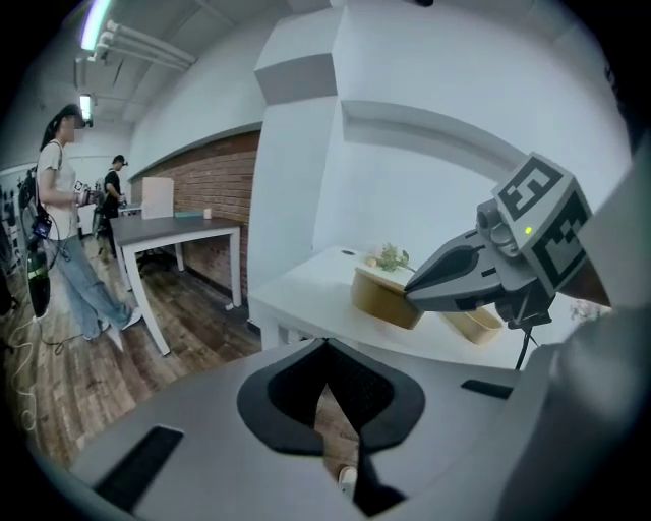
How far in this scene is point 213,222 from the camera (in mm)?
963

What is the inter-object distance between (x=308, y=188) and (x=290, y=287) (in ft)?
1.673

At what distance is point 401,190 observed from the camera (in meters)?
0.691

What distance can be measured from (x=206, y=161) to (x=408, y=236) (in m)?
1.753

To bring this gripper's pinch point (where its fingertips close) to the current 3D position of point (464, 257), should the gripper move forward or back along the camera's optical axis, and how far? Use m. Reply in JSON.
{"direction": "forward", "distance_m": 0.029}

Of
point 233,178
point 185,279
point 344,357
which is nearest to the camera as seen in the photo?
point 344,357

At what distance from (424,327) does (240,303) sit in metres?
1.442

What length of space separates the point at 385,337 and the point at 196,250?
1917mm

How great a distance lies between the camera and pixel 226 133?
0.841m

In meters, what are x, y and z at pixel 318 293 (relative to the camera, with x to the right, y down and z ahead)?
(-0.012, 0.069, 0.331)

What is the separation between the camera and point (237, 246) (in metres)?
1.110

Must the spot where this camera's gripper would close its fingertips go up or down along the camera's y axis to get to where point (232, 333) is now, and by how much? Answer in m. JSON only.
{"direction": "down", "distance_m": 0.484}

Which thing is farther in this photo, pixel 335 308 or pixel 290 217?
pixel 290 217

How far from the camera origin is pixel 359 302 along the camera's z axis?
205 millimetres

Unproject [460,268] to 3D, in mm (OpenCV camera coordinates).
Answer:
(159, 7, 146)

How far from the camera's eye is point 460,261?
5.67 inches

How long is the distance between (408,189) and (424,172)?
0.126 m

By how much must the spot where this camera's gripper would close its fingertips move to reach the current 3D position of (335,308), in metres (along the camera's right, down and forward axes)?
(0.013, 0.037, 0.180)

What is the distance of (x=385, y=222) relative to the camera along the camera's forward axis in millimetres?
758

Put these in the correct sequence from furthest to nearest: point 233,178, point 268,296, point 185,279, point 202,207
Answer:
point 185,279 → point 202,207 → point 233,178 → point 268,296

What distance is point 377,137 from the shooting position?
0.651 metres

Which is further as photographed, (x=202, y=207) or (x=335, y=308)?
(x=202, y=207)

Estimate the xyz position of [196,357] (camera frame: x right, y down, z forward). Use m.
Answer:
(-0.812, 0.611, 0.716)

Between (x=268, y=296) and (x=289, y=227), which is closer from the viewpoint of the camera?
(x=268, y=296)

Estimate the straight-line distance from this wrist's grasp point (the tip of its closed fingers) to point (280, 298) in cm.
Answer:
19.8

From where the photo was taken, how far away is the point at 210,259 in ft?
4.428

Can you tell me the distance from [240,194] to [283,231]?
61.7 centimetres
